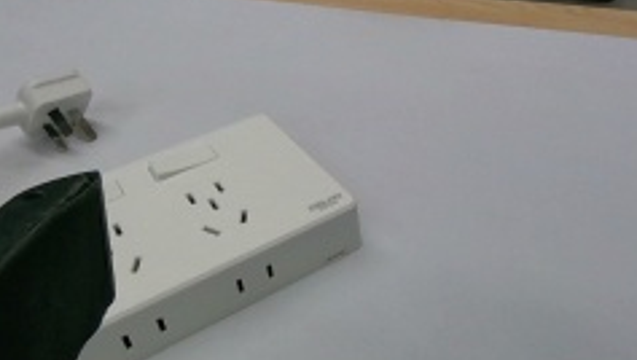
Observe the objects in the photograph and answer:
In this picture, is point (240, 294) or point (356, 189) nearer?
point (240, 294)

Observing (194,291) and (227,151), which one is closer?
(194,291)

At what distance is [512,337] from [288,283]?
8.5 cm

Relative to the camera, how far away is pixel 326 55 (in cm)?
38.7

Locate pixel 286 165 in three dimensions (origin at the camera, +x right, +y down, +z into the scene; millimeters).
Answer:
(-14, -7, 256)

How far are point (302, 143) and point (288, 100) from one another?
0.046m

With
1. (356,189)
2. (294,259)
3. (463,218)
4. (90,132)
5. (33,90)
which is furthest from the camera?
(90,132)

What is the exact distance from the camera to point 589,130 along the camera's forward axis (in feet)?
0.966

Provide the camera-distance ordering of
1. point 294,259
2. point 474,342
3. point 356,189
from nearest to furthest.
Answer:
point 474,342 < point 294,259 < point 356,189

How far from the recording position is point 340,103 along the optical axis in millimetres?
337

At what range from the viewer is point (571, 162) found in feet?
0.908

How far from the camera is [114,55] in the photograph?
16.38 inches

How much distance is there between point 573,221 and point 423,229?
0.063 meters

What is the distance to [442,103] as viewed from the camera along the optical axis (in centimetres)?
32.9

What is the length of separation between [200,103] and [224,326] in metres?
0.171

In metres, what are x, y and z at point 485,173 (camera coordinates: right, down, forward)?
(0.079, -0.003, 0.276)

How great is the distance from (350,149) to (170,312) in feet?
0.431

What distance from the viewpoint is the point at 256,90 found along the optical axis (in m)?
0.359

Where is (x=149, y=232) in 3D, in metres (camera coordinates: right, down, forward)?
(-0.065, 0.020, 0.229)

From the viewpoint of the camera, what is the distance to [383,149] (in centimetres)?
29.9

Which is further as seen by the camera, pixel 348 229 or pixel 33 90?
pixel 33 90

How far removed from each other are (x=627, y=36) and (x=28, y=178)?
398 millimetres

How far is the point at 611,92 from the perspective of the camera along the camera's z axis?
0.321 metres
